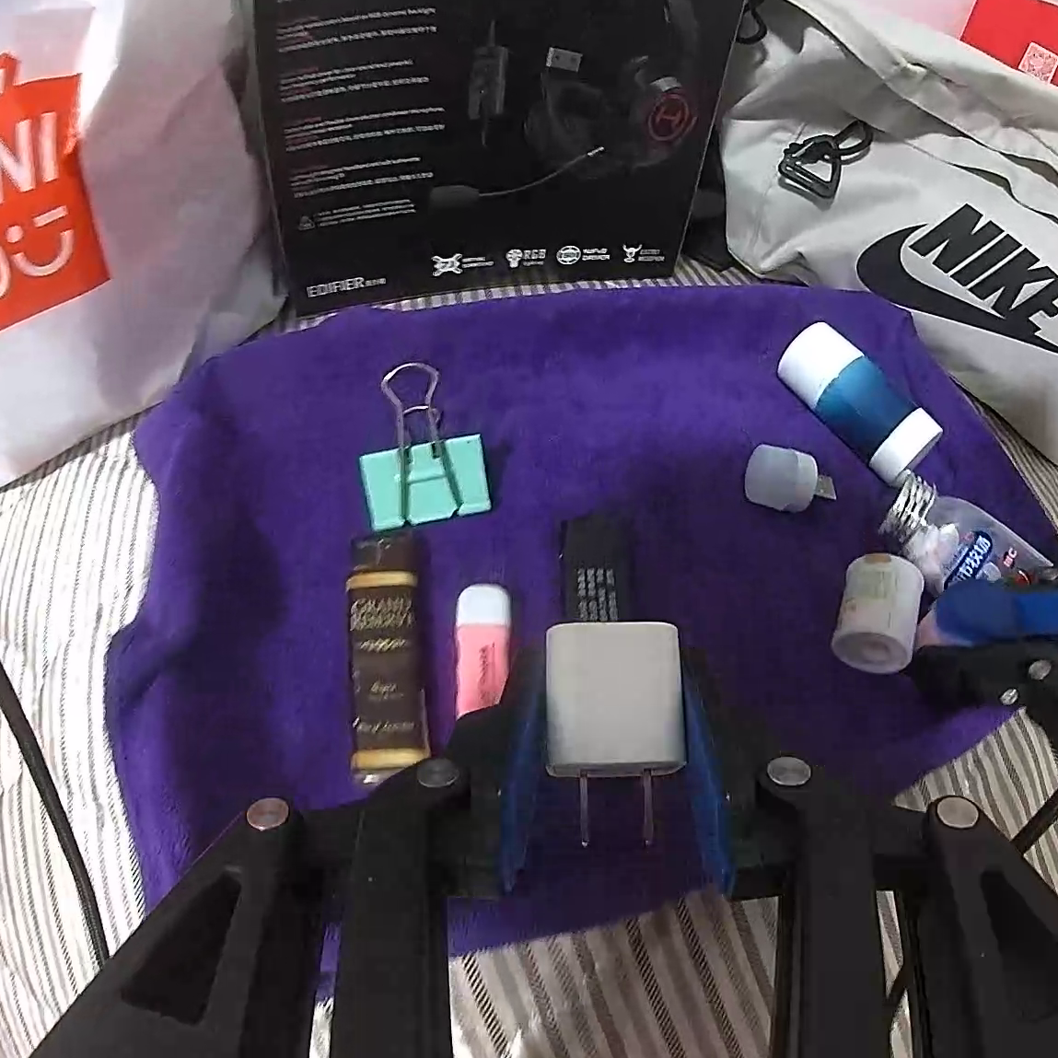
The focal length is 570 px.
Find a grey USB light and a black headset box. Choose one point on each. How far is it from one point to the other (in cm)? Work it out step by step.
Grey USB light: at (776, 478), depth ≈ 19.8 cm
Black headset box: at (509, 85), depth ≈ 18.4 cm
Offset in the image plane ≈ 19.7 cm
Depth offset = 19.8 - 18.4 = 1.4 cm
Total distance = √(offset in the image plane² + depth offset²) = √(19.7² + 1.4²) = 19.7 cm
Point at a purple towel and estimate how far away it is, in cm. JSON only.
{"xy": [638, 398], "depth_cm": 23.4}
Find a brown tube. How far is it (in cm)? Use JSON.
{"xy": [385, 646], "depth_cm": 15.3}
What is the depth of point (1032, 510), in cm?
20.0
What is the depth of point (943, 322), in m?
0.25
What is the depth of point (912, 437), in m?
0.20
